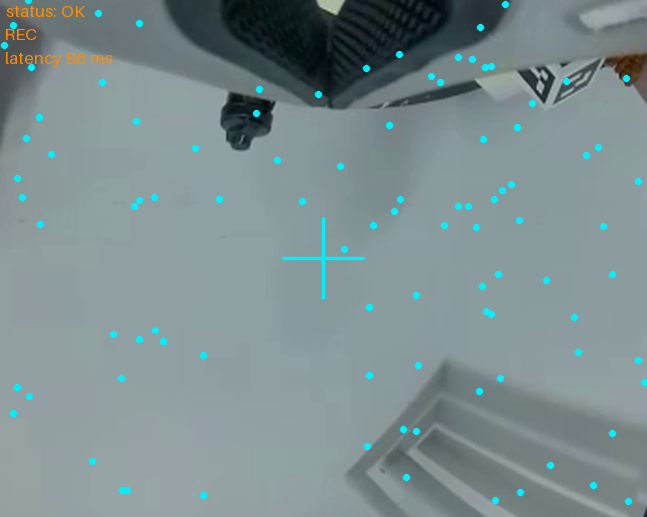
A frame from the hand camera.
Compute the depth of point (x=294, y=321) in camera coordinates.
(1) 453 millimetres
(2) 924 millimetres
(2)
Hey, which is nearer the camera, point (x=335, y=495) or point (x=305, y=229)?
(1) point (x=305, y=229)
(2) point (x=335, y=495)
(1)
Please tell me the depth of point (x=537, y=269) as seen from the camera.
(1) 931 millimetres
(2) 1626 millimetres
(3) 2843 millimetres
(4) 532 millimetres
(1)
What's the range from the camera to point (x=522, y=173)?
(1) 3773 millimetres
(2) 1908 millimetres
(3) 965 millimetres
(3)
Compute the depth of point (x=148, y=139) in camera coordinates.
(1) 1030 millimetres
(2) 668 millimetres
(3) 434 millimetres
(2)
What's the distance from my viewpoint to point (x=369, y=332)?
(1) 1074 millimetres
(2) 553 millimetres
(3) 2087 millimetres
(1)
